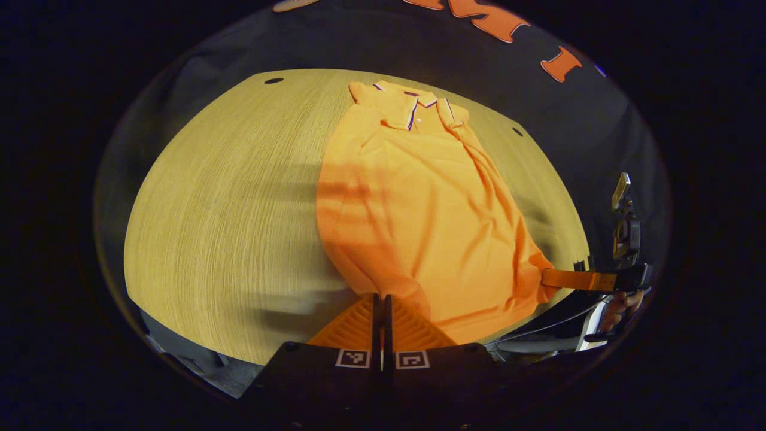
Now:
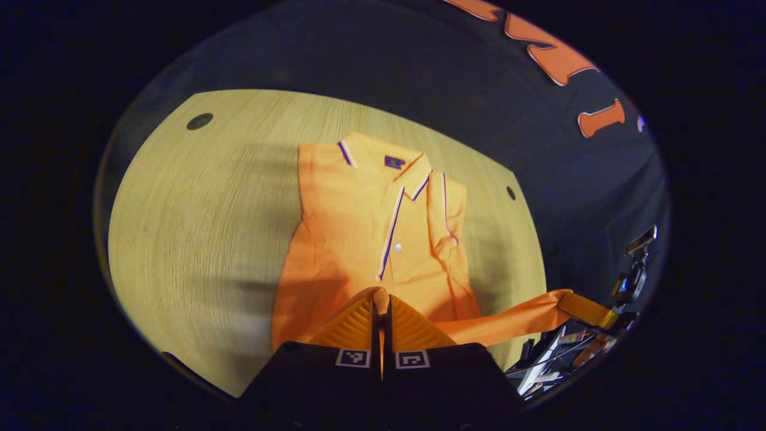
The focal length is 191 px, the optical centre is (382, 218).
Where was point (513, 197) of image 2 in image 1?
[520, 135]
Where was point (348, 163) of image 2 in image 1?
[381, 91]
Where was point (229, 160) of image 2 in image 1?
[303, 90]
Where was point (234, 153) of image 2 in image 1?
[306, 88]
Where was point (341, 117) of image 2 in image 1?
[371, 78]
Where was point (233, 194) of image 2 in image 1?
[310, 99]
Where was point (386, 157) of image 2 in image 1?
[405, 92]
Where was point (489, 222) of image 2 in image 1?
[495, 135]
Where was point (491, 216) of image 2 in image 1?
[497, 134]
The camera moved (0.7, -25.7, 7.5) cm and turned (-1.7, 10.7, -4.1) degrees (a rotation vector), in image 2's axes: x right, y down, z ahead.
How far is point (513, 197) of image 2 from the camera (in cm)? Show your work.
Same point in image 1: (520, 135)
Lens distortion: too large to triangulate
Depth by eye ≈ 51.3 cm
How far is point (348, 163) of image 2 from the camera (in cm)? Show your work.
Same point in image 1: (381, 91)
Lens distortion: too large to triangulate
Depth by eye ≈ 26.6 cm
